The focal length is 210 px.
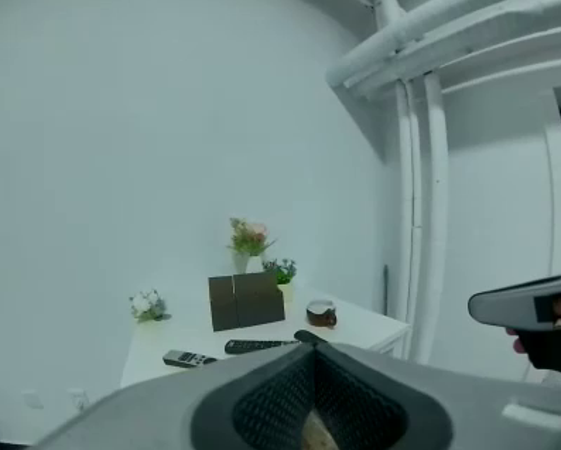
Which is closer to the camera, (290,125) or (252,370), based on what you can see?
(252,370)

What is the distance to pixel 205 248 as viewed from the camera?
888 millimetres

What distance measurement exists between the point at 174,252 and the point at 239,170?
44.3 centimetres

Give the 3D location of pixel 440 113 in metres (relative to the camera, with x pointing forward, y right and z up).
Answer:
(0.868, 0.806, 0.607)

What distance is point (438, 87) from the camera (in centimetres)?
86.9

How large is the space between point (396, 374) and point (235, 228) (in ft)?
2.56

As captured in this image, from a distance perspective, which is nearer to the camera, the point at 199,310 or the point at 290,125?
the point at 199,310

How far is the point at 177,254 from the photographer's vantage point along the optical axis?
32.90 inches

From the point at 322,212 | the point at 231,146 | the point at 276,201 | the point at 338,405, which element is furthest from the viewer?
the point at 322,212

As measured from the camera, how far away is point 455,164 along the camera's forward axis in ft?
3.15

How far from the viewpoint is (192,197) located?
0.87m

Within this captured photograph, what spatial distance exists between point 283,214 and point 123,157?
72.6 centimetres

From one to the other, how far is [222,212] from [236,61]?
751 mm

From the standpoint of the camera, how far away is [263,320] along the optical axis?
67.8 centimetres

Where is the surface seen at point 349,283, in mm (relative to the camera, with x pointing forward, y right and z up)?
(1260, 432, -371)

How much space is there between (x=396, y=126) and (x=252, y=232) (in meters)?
1.28

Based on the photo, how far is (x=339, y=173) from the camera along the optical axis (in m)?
1.23

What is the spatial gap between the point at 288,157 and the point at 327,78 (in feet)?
2.07

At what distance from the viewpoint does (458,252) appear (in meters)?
0.95

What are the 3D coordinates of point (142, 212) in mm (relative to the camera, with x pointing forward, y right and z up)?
(778, -536, 52)

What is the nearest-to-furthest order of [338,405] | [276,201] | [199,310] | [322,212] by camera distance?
1. [338,405]
2. [199,310]
3. [276,201]
4. [322,212]

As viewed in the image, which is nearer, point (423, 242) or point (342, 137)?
point (423, 242)

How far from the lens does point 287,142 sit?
3.493 feet
